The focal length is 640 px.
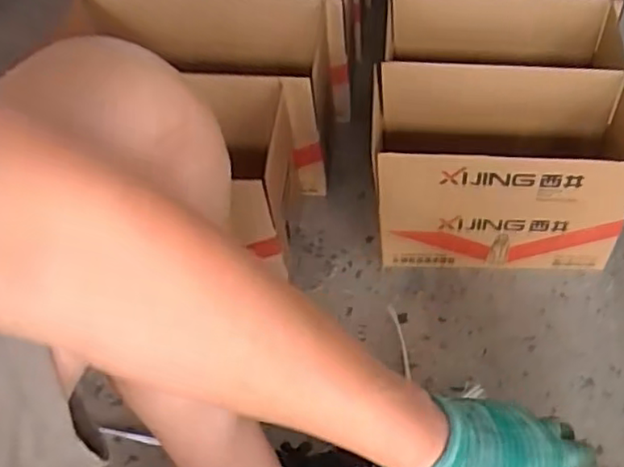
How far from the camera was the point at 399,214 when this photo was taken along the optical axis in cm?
84.9

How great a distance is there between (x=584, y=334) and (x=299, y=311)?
23.87 inches

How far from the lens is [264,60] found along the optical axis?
1.099 m

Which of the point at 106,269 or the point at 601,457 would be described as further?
the point at 601,457

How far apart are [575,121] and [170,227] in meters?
0.743

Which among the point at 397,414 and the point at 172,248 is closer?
the point at 172,248

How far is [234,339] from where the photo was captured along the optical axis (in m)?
0.347

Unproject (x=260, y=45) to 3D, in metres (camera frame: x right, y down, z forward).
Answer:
(-0.067, -0.286, 1.084)

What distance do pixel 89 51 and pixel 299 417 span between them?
0.254 m

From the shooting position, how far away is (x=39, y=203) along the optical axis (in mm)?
303

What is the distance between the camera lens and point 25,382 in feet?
1.407

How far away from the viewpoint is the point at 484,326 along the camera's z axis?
0.849 meters

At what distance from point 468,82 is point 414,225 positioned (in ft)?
0.728

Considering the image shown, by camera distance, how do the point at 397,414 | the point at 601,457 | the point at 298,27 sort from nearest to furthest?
the point at 397,414 < the point at 601,457 < the point at 298,27

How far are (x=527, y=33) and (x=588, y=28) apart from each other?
97 mm

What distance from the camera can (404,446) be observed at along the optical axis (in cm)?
38.8

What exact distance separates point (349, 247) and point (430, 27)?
1.283ft

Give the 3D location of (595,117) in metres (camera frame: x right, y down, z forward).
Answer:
(0.410, -0.171, 0.890)

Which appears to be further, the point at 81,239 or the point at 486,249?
the point at 486,249

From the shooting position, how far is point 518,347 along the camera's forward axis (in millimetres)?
831

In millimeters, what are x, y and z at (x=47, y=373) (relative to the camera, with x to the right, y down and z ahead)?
(-156, 89, 437)

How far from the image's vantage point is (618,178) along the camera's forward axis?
75.8 centimetres

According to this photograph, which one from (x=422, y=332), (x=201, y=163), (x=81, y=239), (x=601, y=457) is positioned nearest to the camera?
(x=81, y=239)
